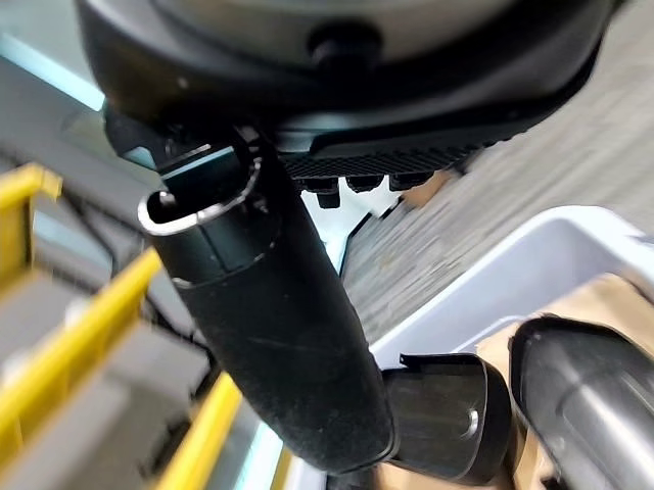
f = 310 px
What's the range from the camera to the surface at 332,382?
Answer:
About 7.4 centimeters.
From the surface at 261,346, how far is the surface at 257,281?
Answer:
About 1.6 centimeters.
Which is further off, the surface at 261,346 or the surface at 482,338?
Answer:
The surface at 482,338.
